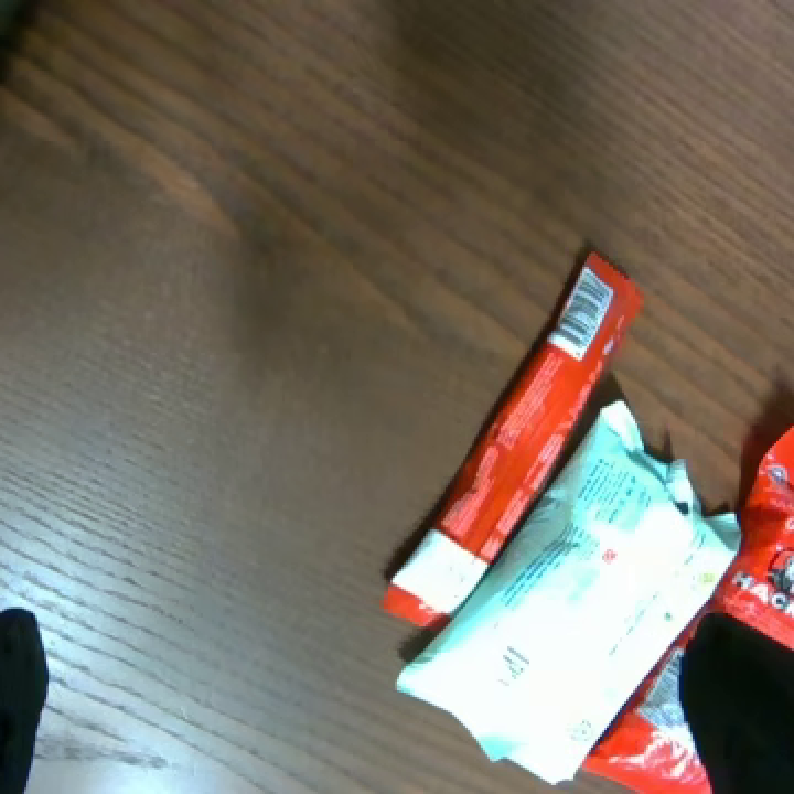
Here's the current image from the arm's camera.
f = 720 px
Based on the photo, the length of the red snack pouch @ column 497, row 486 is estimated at 15.5 cm.
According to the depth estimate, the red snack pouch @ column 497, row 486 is 26.8 cm from the camera.
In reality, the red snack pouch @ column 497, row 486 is 2.8 cm wide.
